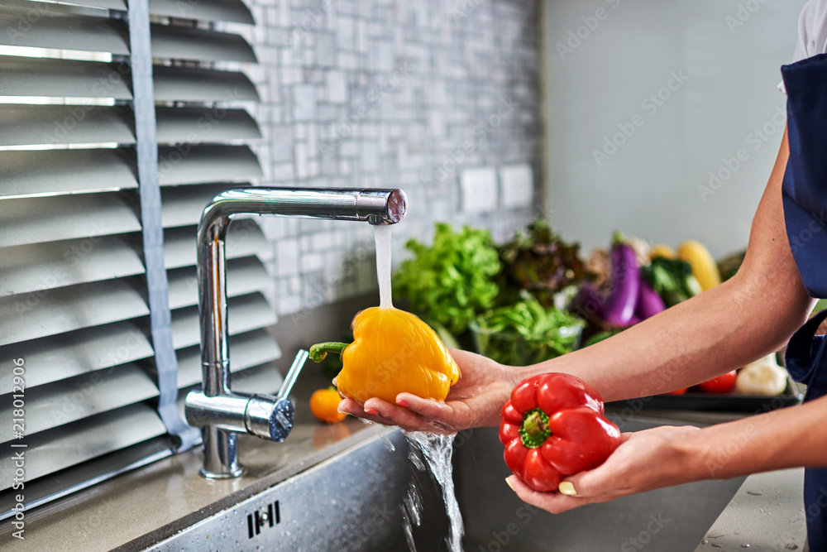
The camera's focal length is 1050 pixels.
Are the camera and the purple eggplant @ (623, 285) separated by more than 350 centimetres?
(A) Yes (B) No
B
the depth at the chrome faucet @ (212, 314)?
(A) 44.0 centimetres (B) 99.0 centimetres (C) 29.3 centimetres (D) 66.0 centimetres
B
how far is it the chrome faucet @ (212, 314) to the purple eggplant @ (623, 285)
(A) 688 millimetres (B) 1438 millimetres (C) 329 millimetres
A
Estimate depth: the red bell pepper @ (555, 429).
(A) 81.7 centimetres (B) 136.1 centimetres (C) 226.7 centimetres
A
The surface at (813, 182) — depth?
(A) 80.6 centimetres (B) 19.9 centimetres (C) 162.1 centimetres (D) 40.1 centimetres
A
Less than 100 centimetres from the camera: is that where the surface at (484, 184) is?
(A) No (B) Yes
A
